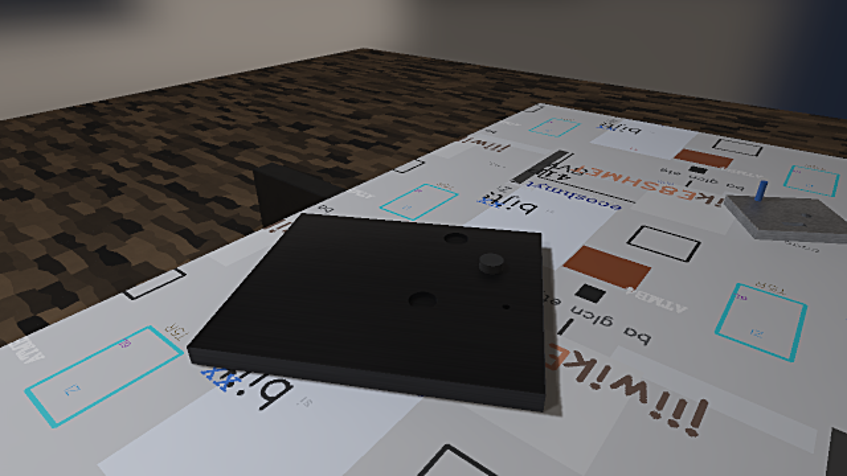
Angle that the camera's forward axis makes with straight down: 60°
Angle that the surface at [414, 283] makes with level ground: 0°
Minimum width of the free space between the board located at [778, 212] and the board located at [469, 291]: 18 cm
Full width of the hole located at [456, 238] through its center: 2 cm
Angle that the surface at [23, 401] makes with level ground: 0°
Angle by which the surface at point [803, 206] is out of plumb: 90°
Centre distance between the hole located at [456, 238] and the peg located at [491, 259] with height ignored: 5 cm
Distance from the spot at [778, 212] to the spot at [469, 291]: 31 cm
